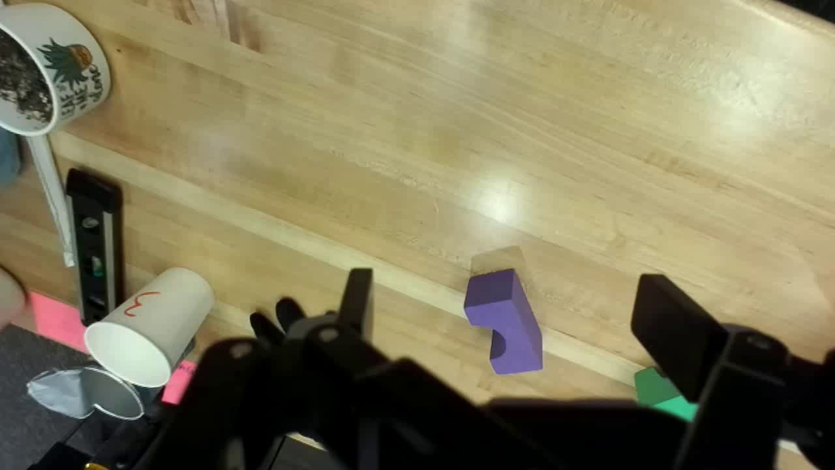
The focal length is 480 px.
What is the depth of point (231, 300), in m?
0.48
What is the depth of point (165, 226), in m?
0.44
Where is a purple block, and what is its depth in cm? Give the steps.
Pixel: (505, 324)
Edge pixels: (483, 273), (522, 372)
Apparent size = sqrt((522 - 483)^2 + (372 - 273)^2) = 106 px
Real size: about 8.5 cm
Depth = focal length * real size / apparent size = 480 * 8.5 / 106 = 38.5 cm
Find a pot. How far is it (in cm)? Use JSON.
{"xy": [95, 84], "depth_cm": 35.0}
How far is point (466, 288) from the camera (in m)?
0.40
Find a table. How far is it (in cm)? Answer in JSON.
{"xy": [325, 177], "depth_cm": 37.0}
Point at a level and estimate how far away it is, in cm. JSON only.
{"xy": [95, 245], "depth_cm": 44.6}
